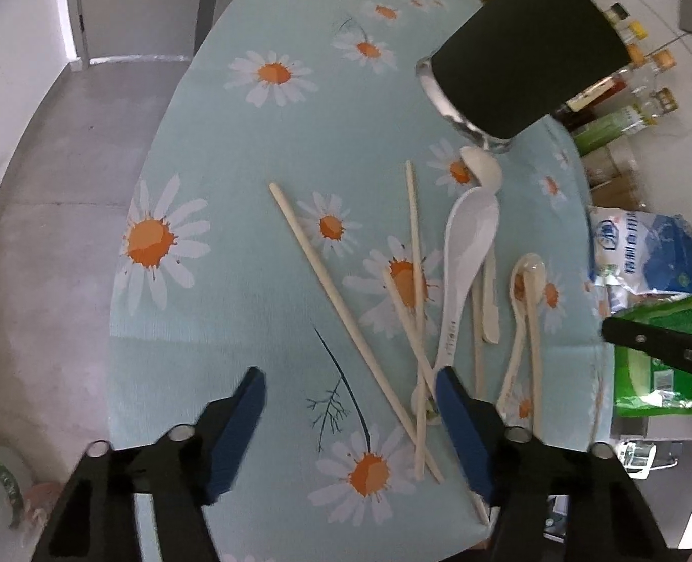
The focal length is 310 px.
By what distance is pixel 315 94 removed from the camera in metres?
0.179

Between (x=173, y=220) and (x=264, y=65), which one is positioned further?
(x=264, y=65)

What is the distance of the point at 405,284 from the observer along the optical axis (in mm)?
172

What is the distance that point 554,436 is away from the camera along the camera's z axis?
0.660ft

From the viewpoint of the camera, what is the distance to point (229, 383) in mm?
125

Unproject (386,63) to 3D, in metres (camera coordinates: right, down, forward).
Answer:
(0.033, -0.184, 0.217)

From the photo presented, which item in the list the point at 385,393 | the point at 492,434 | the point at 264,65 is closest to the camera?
the point at 492,434

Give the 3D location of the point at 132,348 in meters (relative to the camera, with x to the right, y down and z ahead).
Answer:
(-0.094, 0.029, 0.111)

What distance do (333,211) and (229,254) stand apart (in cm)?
5.9

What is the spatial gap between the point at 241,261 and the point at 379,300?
2.86 inches

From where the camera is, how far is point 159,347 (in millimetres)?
117

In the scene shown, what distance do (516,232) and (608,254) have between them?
176 mm

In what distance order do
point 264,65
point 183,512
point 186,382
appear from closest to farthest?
point 183,512, point 186,382, point 264,65

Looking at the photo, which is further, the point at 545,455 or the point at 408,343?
the point at 408,343

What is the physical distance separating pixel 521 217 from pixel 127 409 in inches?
11.86

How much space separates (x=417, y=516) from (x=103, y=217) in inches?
47.42

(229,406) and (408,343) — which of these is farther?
(408,343)

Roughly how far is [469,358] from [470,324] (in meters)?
0.021

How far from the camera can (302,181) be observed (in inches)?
6.33

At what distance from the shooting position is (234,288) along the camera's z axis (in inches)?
5.34

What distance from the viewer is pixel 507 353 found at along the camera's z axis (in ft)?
0.632

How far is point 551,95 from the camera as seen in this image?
170 millimetres

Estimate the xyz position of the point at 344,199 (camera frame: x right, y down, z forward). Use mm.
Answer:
(-1, -45, 169)
